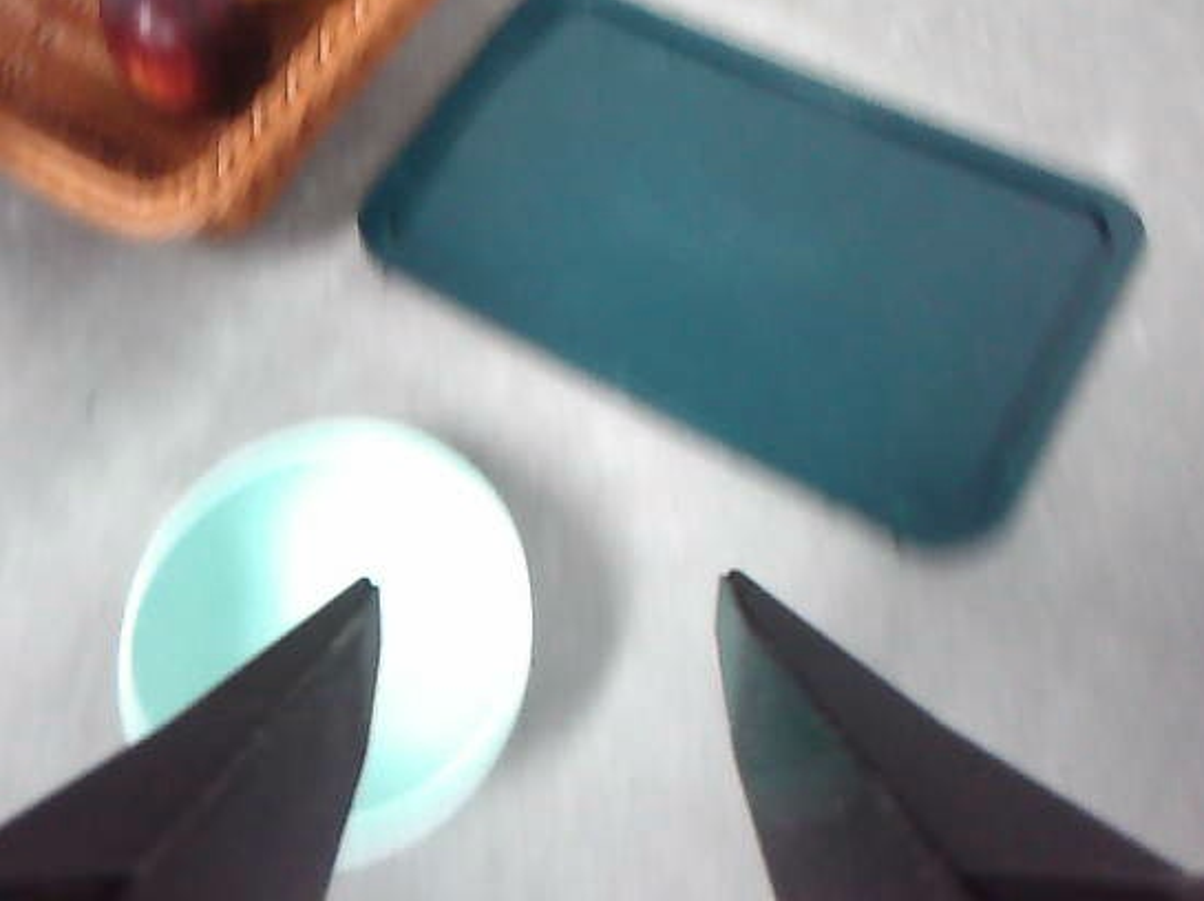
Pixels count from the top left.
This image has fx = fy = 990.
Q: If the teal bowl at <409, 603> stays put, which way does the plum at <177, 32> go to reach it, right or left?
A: Right.
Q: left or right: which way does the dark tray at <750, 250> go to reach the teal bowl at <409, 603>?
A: Left.
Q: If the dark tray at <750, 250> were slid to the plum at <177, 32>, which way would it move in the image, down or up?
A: Up.
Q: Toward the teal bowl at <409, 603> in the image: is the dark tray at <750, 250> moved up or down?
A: Down.
